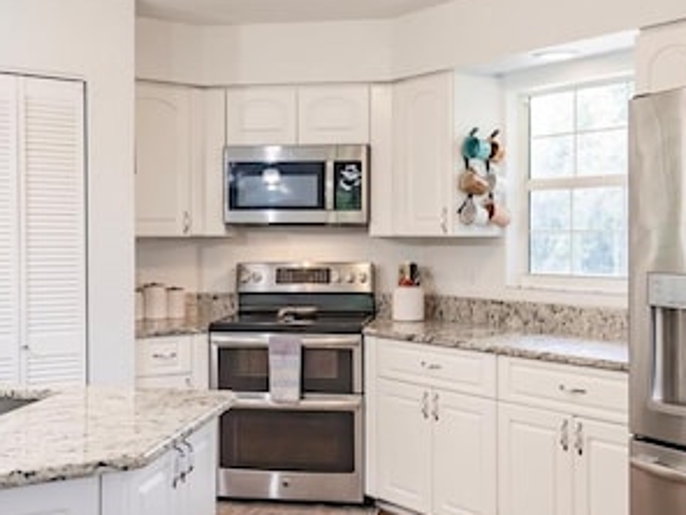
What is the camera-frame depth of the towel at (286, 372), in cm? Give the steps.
Edges: (283, 334), (283, 402)
Real size across the line of sight ≈ 32.5 cm
Apparent size = 402 − 334 = 68 px
Focal length ≈ 910 px
Depth = focal length × real size ÷ apparent size = 910 × 32.5 ÷ 68 = 434.9 cm
